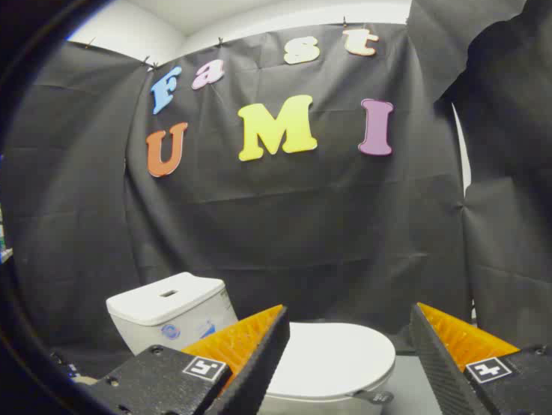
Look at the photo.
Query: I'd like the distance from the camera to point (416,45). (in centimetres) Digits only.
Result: 86.0
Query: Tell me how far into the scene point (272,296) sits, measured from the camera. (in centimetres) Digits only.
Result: 119.3
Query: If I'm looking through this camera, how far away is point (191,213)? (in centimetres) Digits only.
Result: 131.0
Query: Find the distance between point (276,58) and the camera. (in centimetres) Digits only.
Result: 117.7
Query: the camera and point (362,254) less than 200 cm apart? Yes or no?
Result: Yes.
